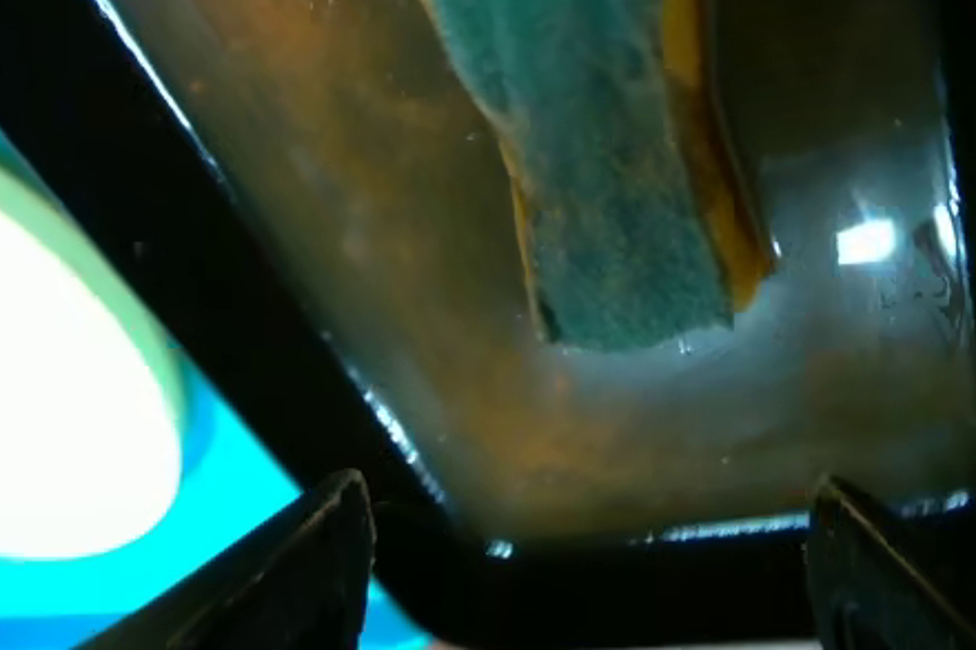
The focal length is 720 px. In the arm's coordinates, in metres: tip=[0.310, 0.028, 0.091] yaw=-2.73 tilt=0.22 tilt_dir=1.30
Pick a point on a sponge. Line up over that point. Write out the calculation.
Sponge: at (595, 140)
Spot straight below the gripper: (635, 217)
Gap right in the image ≈ -0.009 m
Gap up in the image ≈ 0.017 m
Image right, in the arm's axes = (cos(yaw), sin(yaw)) = (cos(-2.73), sin(-2.73)) = (-0.916, -0.400)
Image up, in the arm's axes = (-sin(yaw), cos(yaw)) = (0.400, -0.916)
Move = gap right · image right + gap up · image up = -0.009 · (-0.916, -0.400) + 0.017 · (0.400, -0.916) = (0.015, -0.012) m
New position = tip + move = (0.310, 0.028) + (0.015, -0.012) = (0.325, 0.016) m
Length of the move = √(0.015² + (-0.012)²) = 0.019 m
Lined up already (within 0.02 m)? 0.019 < 0.02, so yes
